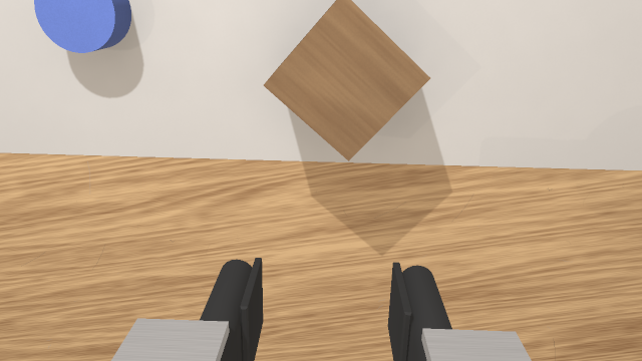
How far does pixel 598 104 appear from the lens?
27.3 centimetres

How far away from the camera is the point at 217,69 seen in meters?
0.27

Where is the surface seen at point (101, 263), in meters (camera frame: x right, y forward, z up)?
(-0.141, 0.321, -0.053)

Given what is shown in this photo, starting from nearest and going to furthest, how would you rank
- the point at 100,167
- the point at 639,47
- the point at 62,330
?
the point at 639,47 < the point at 100,167 < the point at 62,330

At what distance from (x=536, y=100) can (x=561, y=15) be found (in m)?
0.04

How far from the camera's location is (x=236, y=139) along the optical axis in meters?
0.29

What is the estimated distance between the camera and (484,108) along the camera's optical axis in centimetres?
27.6

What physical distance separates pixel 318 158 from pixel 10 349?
25.9 cm

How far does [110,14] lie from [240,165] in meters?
0.10

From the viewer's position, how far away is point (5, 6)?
0.27 metres

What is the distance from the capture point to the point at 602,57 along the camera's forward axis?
264 mm

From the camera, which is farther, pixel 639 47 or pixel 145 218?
pixel 145 218

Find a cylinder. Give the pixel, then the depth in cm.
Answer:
(84, 22), 24.8 cm

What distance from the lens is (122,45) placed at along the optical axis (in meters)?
0.27

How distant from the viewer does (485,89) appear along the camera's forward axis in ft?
0.89

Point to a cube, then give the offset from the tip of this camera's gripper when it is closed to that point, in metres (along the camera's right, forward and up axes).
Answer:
[346,78], offset (0.010, 0.086, 0.075)

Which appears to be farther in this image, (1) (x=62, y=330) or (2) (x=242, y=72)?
(1) (x=62, y=330)

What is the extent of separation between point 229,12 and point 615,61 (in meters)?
0.21

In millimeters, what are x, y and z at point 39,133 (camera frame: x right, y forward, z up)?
(-164, 291, 27)
